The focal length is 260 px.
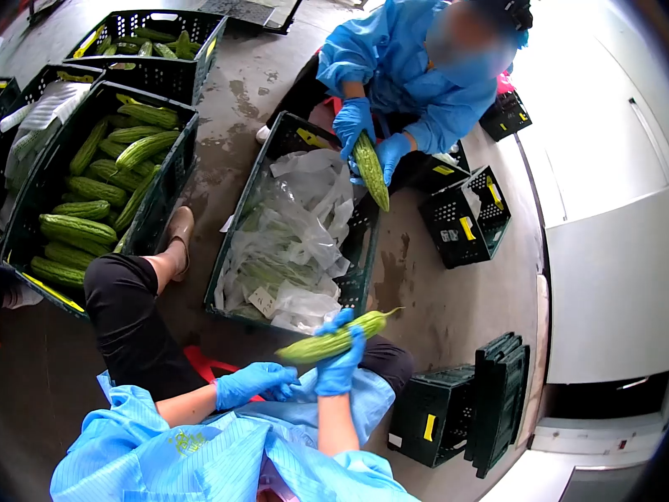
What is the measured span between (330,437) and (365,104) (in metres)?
0.74

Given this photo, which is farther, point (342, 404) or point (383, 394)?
point (383, 394)

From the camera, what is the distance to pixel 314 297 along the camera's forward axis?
745 mm

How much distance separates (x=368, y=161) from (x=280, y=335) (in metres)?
0.65

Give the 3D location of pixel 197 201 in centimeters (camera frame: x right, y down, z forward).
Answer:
(-47.3, -17.5, 79.3)

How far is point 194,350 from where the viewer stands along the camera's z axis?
2.141 ft

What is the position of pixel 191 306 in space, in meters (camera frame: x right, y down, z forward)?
(-0.494, 0.192, 0.782)

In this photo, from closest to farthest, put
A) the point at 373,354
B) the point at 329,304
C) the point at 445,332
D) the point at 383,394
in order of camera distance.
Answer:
the point at 383,394, the point at 373,354, the point at 329,304, the point at 445,332

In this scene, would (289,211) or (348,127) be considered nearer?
(348,127)

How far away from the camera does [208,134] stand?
2.787 ft

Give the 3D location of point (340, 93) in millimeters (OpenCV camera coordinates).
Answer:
(23, -434, 616)

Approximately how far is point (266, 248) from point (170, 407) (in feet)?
1.90

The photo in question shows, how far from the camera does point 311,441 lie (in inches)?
15.45

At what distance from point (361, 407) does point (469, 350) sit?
126.7 cm

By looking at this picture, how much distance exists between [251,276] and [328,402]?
1.498 ft

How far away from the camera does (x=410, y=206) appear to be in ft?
4.25

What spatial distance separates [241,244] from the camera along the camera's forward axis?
2.474 feet

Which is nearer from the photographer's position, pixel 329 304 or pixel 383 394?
pixel 383 394

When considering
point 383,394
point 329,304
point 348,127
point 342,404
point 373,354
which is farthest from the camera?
point 329,304

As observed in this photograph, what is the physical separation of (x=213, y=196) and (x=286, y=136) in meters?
0.33

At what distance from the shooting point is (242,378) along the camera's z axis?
38.5cm

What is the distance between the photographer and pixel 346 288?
780mm

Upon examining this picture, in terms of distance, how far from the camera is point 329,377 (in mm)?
439
